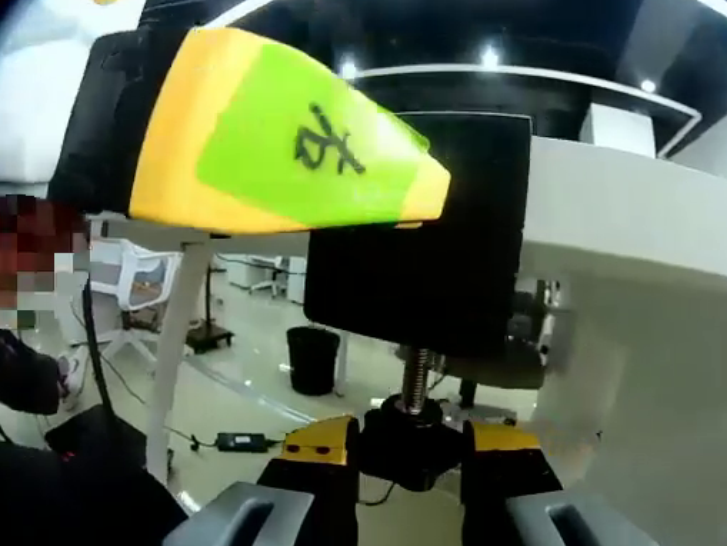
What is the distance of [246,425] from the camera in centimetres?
101.6

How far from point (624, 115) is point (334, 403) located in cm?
370.8

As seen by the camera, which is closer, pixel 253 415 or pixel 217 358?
pixel 253 415

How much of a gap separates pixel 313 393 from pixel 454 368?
0.813 metres

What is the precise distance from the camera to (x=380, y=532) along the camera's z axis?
575mm

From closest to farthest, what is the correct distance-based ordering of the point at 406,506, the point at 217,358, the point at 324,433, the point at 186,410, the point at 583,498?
the point at 583,498 < the point at 324,433 < the point at 406,506 < the point at 186,410 < the point at 217,358

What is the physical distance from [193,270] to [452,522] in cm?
89.9

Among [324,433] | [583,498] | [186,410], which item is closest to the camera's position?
[583,498]

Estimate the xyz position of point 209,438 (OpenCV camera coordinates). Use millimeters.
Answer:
(-585, 582, 870)

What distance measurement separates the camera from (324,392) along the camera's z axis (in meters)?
1.405

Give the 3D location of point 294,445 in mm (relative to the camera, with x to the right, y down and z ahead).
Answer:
(-24, 54, 83)

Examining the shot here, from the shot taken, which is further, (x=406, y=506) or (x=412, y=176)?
(x=406, y=506)

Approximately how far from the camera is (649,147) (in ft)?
6.085

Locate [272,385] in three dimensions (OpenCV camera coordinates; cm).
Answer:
(-47.9, 55.9, 140.9)

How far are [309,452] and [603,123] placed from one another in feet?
11.607

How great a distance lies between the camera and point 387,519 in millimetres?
626

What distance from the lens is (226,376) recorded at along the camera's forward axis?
1.402m

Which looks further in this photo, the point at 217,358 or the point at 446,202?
the point at 217,358

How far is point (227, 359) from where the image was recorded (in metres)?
1.615

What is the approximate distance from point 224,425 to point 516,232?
1.249 m

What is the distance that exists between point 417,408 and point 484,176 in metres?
0.072

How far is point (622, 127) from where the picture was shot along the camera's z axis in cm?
198.5

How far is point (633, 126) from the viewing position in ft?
6.281
